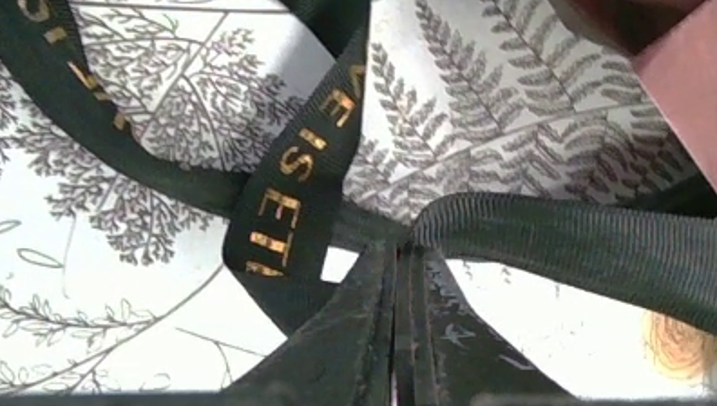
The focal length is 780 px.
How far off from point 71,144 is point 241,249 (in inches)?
1.69

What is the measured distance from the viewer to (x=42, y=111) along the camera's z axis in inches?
6.54

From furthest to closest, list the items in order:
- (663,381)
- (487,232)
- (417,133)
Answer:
(663,381)
(417,133)
(487,232)

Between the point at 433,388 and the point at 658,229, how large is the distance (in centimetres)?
8.5

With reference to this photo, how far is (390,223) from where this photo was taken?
0.199m

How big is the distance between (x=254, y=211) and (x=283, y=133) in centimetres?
1.9

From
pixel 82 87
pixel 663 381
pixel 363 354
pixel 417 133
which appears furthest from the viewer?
pixel 663 381

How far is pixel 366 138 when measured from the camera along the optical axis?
0.639 ft

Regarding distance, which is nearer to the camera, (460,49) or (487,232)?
(487,232)

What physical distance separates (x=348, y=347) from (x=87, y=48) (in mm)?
107

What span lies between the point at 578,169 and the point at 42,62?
0.466 ft

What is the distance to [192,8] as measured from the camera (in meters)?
0.175

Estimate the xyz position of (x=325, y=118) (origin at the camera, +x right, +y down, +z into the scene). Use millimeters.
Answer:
(-7, -20, 181)

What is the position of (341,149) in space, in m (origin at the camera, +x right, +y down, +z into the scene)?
(-0.004, -0.013, 0.186)

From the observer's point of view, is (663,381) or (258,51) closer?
(258,51)

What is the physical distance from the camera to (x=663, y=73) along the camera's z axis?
129mm

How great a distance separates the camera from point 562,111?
0.216 metres

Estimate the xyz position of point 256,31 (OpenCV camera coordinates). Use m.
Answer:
(-0.023, -0.040, 0.181)

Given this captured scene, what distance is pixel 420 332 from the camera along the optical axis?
96 millimetres

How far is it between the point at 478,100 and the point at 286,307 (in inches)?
2.89

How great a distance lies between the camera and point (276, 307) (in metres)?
0.187

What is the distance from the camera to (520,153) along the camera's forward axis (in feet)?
0.698

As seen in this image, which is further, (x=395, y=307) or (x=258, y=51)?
(x=258, y=51)
